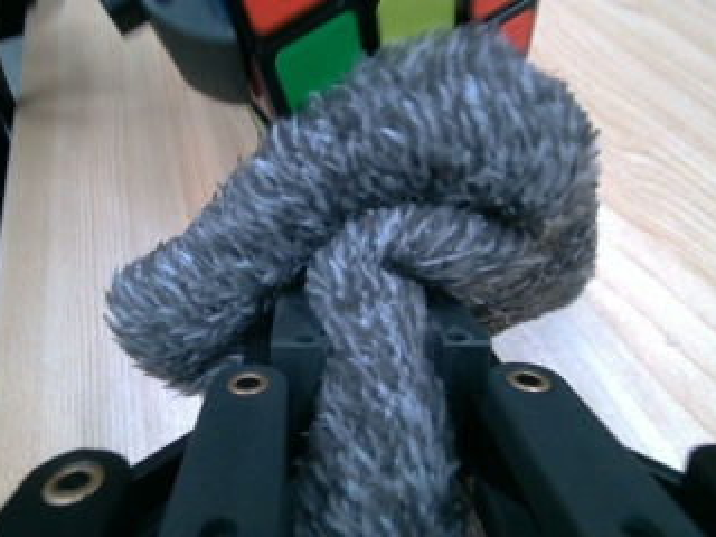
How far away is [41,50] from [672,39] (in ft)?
1.19

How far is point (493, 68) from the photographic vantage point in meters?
0.08

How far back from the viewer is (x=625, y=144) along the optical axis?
0.23 meters

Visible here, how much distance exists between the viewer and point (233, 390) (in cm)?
6.7

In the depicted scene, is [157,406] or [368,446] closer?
[368,446]

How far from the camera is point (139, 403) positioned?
160 mm

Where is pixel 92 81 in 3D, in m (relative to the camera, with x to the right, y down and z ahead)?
(-0.151, -0.107, 0.263)

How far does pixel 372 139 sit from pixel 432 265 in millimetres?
23

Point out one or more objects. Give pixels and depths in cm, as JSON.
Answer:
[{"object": "cube", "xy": [336, 43], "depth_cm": 11.7}, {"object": "cloth", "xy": [370, 236], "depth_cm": 8.2}]

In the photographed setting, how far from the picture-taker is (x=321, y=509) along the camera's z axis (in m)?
0.07

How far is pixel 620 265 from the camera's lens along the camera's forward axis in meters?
0.19

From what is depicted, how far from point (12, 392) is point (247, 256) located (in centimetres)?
13.8

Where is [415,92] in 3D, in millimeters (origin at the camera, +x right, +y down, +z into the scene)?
(9, -28, 79)

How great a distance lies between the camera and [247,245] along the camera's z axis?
3.22 inches

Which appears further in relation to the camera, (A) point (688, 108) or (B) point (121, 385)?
(A) point (688, 108)

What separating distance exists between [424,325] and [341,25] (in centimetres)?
7.7

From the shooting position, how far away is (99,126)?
24.2 centimetres

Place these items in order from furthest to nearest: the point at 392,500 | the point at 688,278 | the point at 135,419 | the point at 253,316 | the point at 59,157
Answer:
the point at 59,157
the point at 688,278
the point at 135,419
the point at 253,316
the point at 392,500
